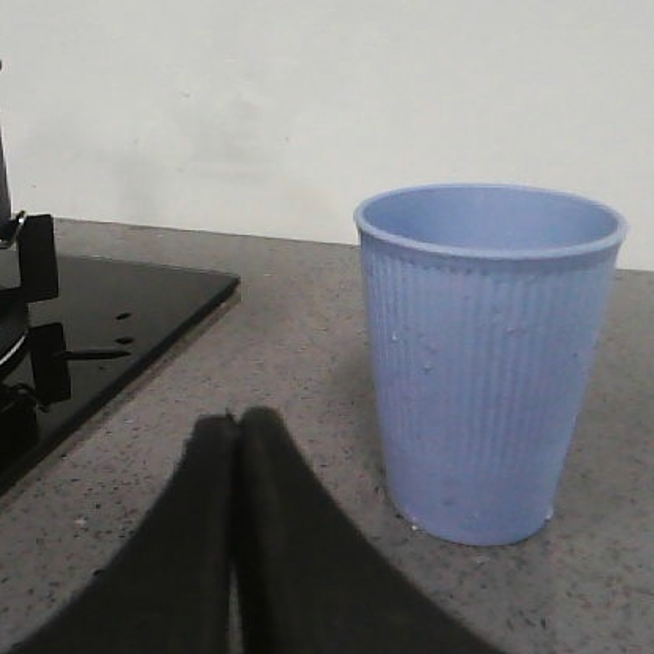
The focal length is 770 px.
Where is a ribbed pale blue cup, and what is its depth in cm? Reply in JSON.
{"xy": [487, 276], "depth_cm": 21.1}
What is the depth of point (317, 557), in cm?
7.5
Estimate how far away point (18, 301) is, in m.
0.430
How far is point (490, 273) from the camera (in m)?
0.210
